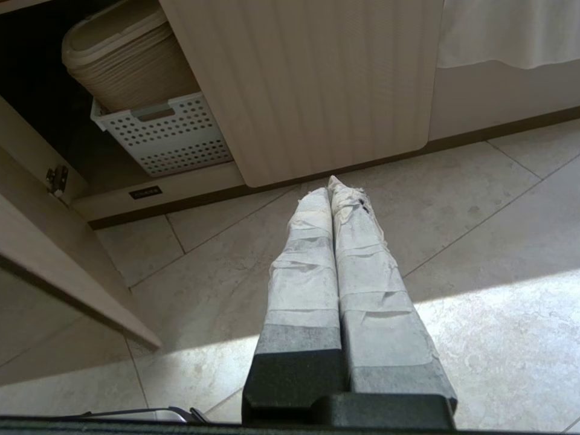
**Which lies at a shorter distance from the camera: point (236,215) or point (170,99)?**
Pretty sure it's point (170,99).

**For this image, determine the depth of point (492,278). Answer in cm.**
70.6 cm or so.

**Distance of point (286,197) from the lens? Answer in cm.**
Estimated at 92.2 cm.

**Is point (72,63) or is point (437,138) the farther one from the camera?**
It's point (437,138).

**How far off is point (534,228) from whoever took this picture? Answer in cm.**
It's 74.3 cm away.

